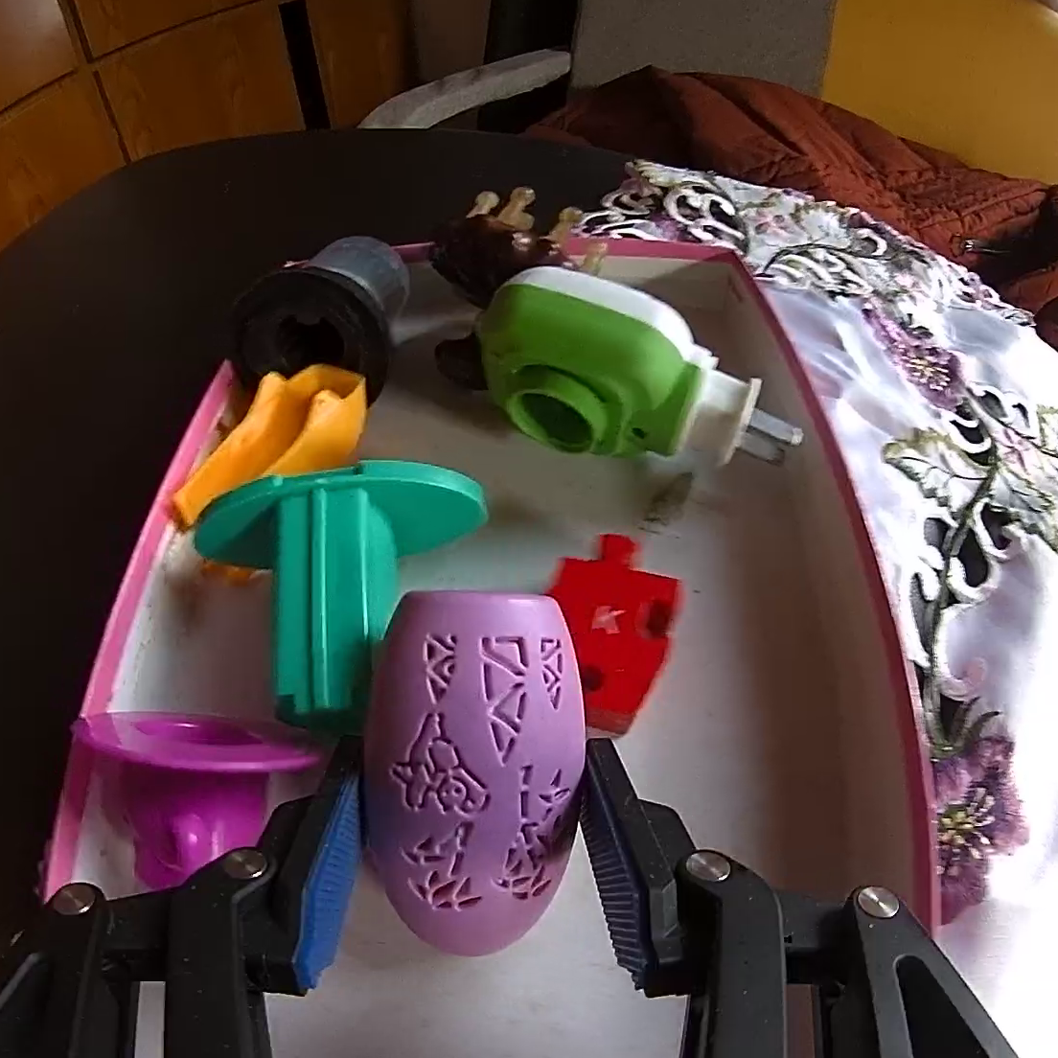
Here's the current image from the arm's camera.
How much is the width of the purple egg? Approximately 4 cm.
